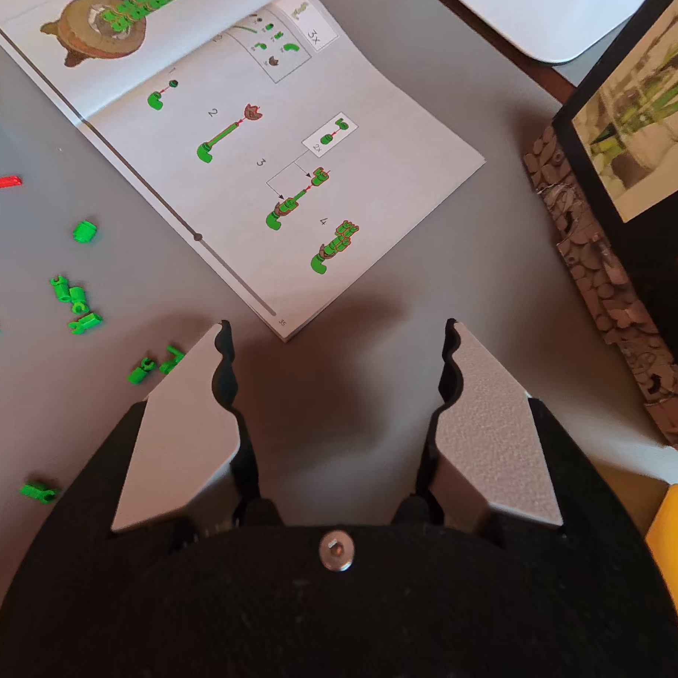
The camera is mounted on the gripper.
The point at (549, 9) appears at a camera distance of 22 centimeters.
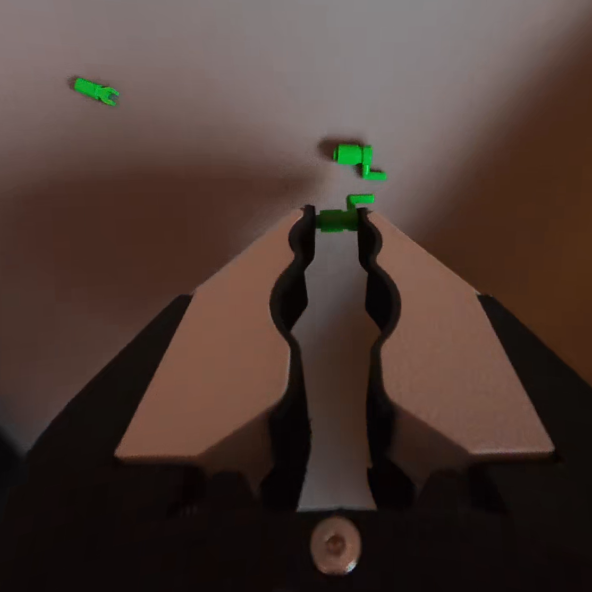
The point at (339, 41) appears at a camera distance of 16 centimeters.
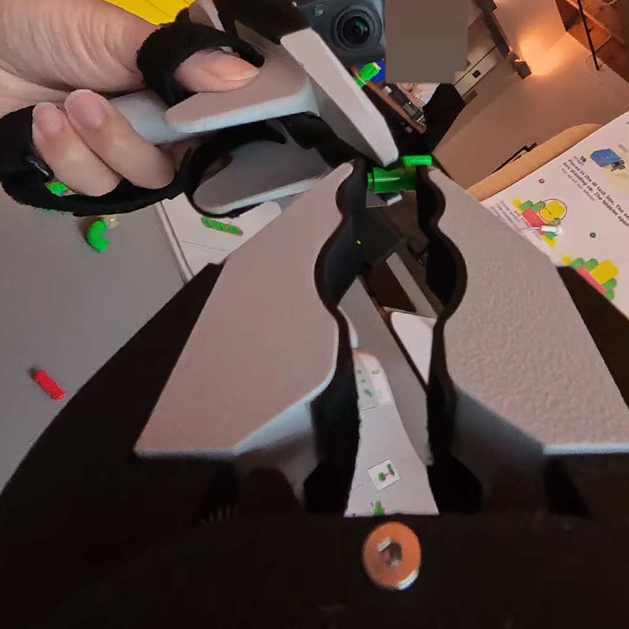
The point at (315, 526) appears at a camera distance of 6 centimeters.
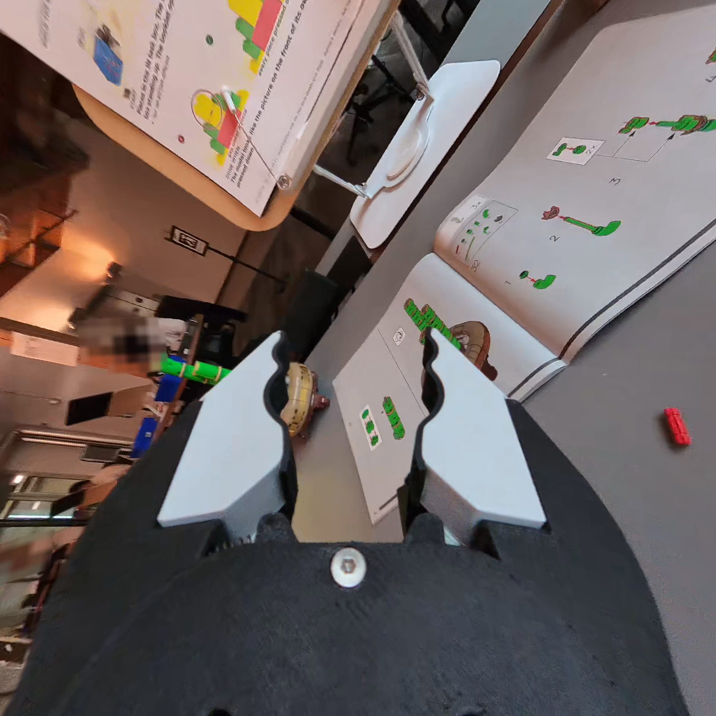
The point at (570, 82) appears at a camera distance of 23 centimeters.
